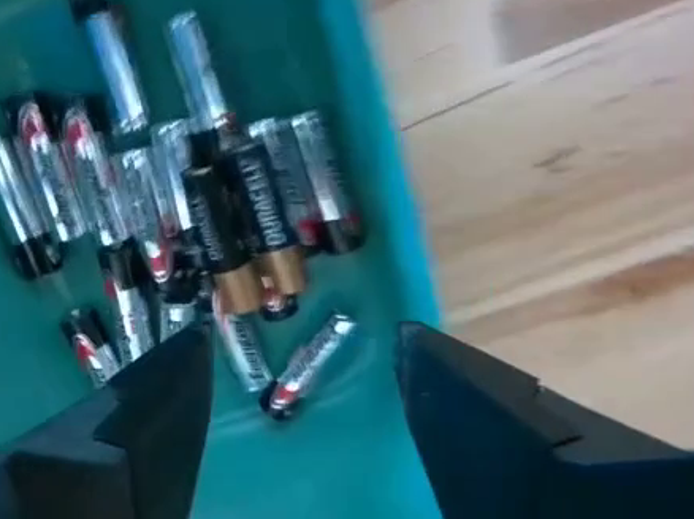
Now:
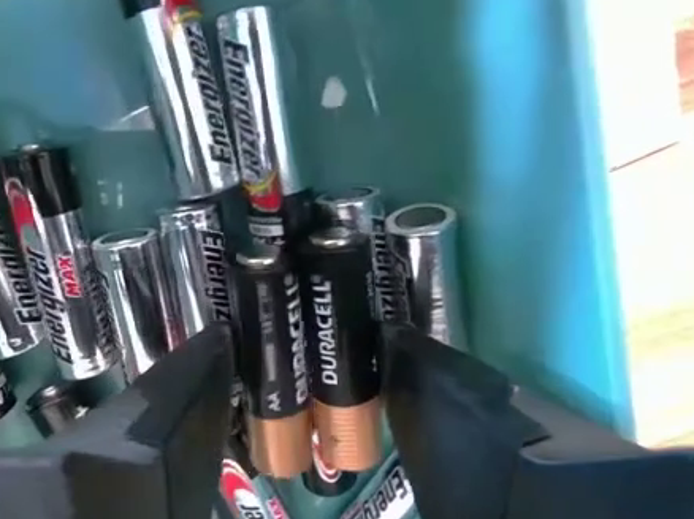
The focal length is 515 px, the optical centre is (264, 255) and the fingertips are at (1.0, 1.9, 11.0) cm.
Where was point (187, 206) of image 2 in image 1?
[166, 123]
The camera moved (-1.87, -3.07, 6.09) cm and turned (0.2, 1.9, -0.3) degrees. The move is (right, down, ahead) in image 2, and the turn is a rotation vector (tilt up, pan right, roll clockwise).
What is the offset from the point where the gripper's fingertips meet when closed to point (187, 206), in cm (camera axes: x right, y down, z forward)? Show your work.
Match in image 1: (166, 123)
Lens distortion: small
Without the rotation = (166, 123) rotated by (-0.2, -1.9, 0.3) degrees = (149, 123)
Disparity in y = 123 - 206 = -83 px
Pixels from centre = 123 - 255 = -132 px
Depth = (focal length · move down - pixels from centre · move ahead) / disparity = (515 · (-3.07) - (-132) · 6.09) / (-83) = (-1581.05 - (-803.88)) / (-83) = -777.17 / (-83) = 9.4 cm
Right of the camera = (x - centre x) · depth / focal length = (187 - 264) · 9.4 / 515 = -1.4 cm
Down from the camera = (y - centre y) · depth / focal length = (206 - 255) · 9.4 / 515 = -0.9 cm
Offset = (right, down, depth) - fingertips = (-1.4, -0.9, 9.4) - (1.0, 1.9, 11.0) = (-2.4, -2.8, -1.6) cm
Between the fingers? no
